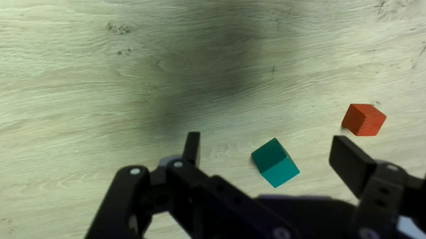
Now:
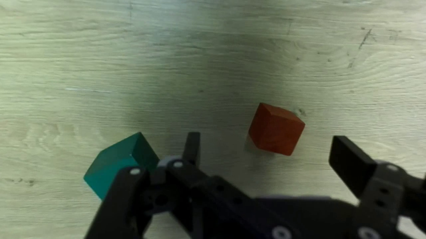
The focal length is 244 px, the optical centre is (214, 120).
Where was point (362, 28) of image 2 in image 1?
[423, 42]
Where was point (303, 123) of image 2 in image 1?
[385, 115]
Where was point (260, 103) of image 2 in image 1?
[350, 104]
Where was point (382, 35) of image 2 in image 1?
out of view
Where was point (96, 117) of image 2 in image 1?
[249, 135]
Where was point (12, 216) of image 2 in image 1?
hidden
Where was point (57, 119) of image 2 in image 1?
[227, 142]
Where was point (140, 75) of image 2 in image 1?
[277, 106]
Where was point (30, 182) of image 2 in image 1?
hidden
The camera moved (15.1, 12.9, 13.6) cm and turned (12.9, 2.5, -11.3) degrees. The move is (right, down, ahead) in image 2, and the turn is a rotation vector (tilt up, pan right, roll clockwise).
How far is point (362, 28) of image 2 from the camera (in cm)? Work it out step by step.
Match in image 1: (423, 42)
Lens distortion: small
Corrected for the turn = (423, 42) rotated by (-12.9, -2.5, 11.3) degrees = (405, 139)
Parallax in y = 139 - 28 = 111 px
Pixels from centre = 139 - 120 = 19 px
Depth = (focal length × move down - pixels from centre × move ahead) / parallax = (244 × 12.9 - 19 × 13.6) / 111 = (3147.6 - 258.4) / 111 = 2889.2 / 111 = 26.0 cm
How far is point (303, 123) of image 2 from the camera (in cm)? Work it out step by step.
Match in image 1: (385, 115)
Lens distortion: small
Corrected for the turn = (385, 115) rotated by (-12.9, -2.5, 11.3) degrees = (368, 203)
Parallax in y = 203 - 123 = 80 px
Pixels from centre = 203 - 120 = 83 px
Depth = (focal length × move down - pixels from centre × move ahead) / parallax = (244 × 12.9 - 83 × 13.6) / 80 = (3147.6 - 1128.8) / 80 = 2018.8 / 80 = 25.2 cm
